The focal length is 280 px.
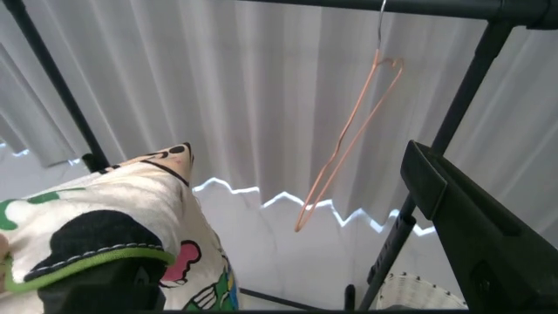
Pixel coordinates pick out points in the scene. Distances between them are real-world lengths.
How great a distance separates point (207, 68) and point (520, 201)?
4.812 ft

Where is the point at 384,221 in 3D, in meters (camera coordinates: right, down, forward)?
(0.541, 0.320, 1.398)

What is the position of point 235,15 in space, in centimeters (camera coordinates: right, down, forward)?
(-13.6, -48.3, 95.7)

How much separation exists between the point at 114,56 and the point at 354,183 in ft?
3.788

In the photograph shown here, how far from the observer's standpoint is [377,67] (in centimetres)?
95.8

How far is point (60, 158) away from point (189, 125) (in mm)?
957

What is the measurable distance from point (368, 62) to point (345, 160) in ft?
1.448

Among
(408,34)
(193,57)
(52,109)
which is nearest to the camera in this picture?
(408,34)

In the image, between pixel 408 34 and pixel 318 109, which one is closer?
pixel 408 34

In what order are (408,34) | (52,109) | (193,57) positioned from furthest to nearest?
1. (52,109)
2. (193,57)
3. (408,34)

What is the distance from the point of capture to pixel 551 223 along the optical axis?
127.9cm

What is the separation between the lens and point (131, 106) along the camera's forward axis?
1338mm

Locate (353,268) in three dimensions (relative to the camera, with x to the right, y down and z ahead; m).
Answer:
(0.345, 0.492, 1.250)

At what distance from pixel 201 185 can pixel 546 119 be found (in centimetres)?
153.1

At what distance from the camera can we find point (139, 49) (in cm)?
112.4

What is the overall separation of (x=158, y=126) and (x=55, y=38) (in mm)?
532

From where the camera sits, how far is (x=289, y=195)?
1.510 m

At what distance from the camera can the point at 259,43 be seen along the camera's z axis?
1002 mm

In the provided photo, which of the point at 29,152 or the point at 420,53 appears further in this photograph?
the point at 29,152

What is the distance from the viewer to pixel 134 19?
3.422 ft

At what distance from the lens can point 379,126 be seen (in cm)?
109.5

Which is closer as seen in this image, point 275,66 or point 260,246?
point 275,66

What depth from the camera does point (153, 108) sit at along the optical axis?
1315mm
